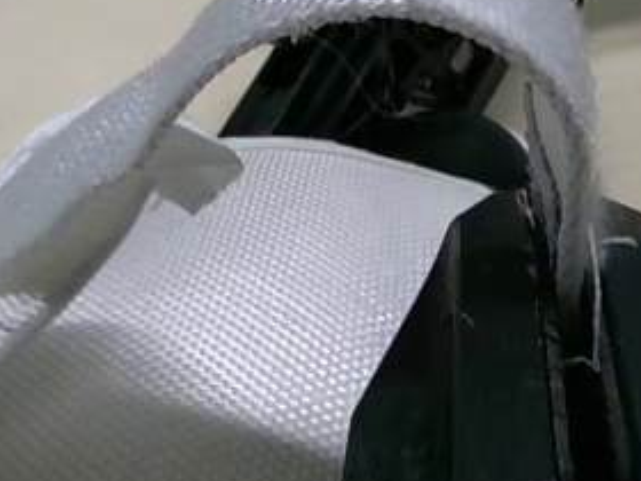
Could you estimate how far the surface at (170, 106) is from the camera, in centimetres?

approximately 7.1 cm

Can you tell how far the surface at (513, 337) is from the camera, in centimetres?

approximately 6.6 cm

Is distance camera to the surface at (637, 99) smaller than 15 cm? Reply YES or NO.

NO

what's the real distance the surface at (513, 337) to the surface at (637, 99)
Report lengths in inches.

approximately 6.5 in

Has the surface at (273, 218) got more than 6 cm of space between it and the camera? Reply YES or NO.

YES

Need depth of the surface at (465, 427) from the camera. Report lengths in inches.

approximately 2.4 in

